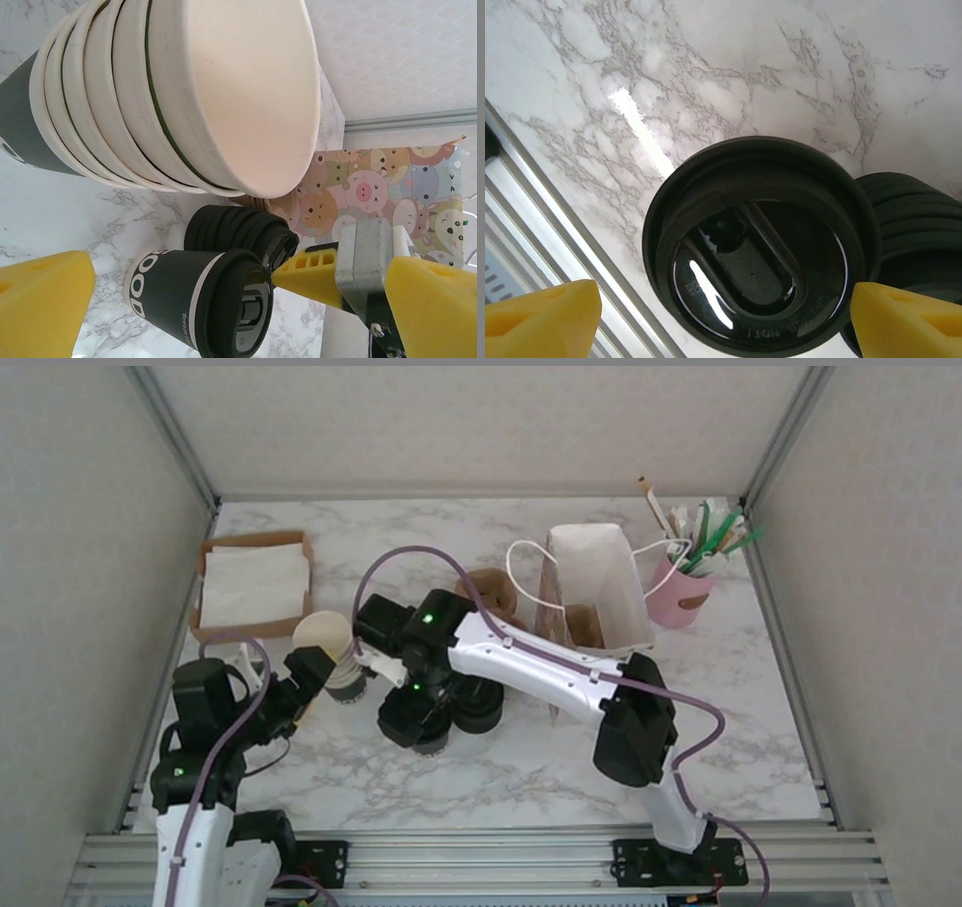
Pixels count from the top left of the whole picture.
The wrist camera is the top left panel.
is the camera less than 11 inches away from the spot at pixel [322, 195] no
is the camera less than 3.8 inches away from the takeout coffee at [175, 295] no
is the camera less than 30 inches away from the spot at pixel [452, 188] yes
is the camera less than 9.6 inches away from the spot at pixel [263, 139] yes
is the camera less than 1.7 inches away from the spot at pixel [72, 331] no
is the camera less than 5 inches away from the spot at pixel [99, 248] no
